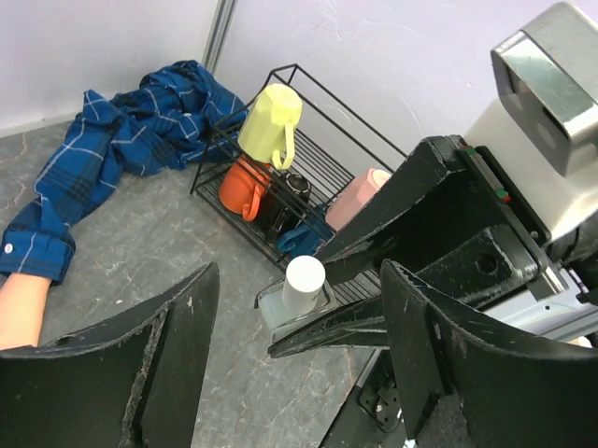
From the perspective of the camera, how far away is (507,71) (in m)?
0.116

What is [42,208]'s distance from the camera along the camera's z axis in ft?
1.554

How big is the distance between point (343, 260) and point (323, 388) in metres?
0.462

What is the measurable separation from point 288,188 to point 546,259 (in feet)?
1.658

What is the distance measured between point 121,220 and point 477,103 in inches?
26.01

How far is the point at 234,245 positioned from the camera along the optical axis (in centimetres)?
66.9

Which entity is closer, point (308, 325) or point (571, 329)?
point (308, 325)

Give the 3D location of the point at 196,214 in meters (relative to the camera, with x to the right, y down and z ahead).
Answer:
(-0.198, -0.020, 0.673)

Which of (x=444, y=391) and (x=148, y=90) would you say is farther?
(x=148, y=90)

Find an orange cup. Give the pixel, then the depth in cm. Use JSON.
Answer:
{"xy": [245, 187], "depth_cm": 64.9}

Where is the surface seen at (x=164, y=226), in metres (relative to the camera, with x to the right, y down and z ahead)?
(-0.240, 0.002, 0.629)

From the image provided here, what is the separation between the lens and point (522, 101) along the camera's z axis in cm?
12.0

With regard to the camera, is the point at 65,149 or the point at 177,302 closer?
the point at 177,302

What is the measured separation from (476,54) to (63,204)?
70.8cm

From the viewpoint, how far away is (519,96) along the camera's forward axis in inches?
4.74

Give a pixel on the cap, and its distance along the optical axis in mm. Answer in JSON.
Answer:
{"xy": [304, 284], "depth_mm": 139}

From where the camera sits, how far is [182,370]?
0.102 meters

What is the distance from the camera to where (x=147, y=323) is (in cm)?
8.5

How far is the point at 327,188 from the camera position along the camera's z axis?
0.922 m
